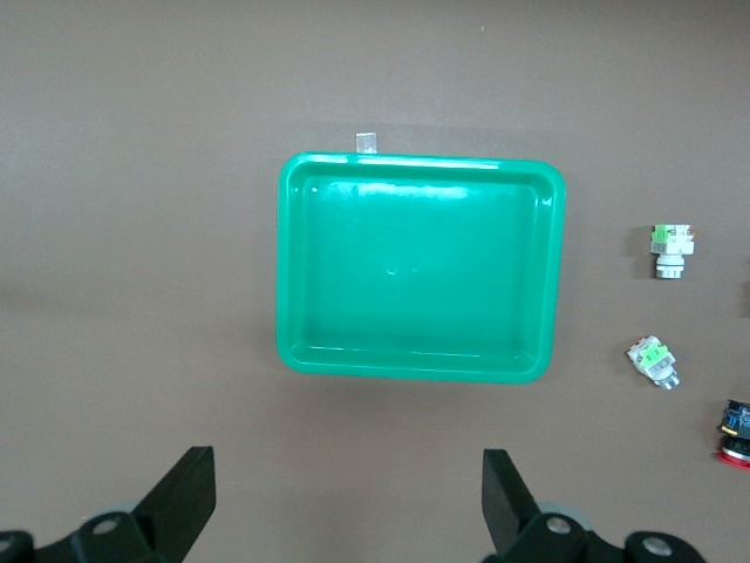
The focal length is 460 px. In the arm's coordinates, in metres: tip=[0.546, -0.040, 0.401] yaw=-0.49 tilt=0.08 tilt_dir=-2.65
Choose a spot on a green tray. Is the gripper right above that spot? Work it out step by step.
Green tray: at (409, 164)
Going straight down, the gripper lands at: (384, 286)
Error right in the image ≈ 0.032 m
Error up in the image ≈ 0.143 m
Image right, in the arm's axes = (cos(yaw), sin(yaw)) = (cos(-0.49), sin(-0.49)) = (0.882, -0.471)
Image up, in the arm's axes = (-sin(yaw), cos(yaw)) = (0.471, 0.882)
Move = error right × image right + error up × image up = 0.032 × (0.882, -0.471) + 0.143 × (0.471, 0.882) = (0.096, 0.111) m
Target = tip + move = (0.546, -0.040) + (0.096, 0.111) = (0.642, 0.071) m
Length of the move = √(0.096² + 0.111²) = 0.147 m
Lined up (within 0.02 m)? 0.147 ≥ 0.02, so no
